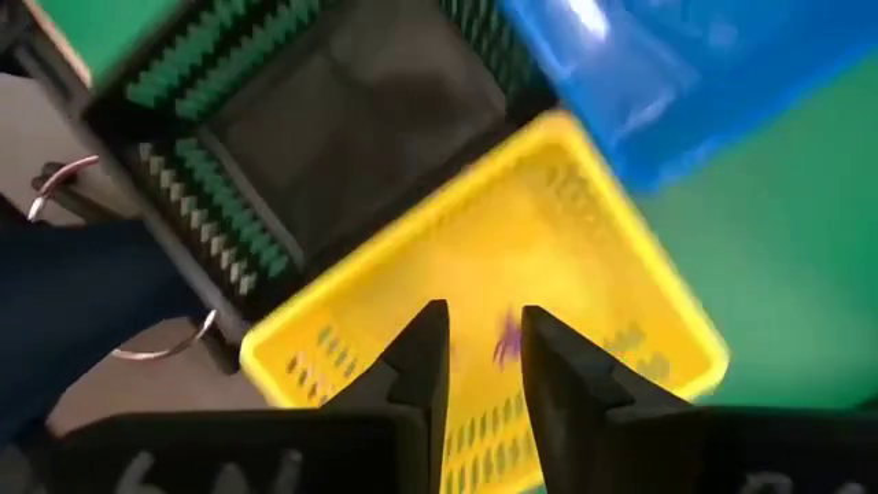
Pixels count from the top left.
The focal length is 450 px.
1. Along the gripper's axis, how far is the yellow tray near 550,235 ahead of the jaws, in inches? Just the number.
3.9
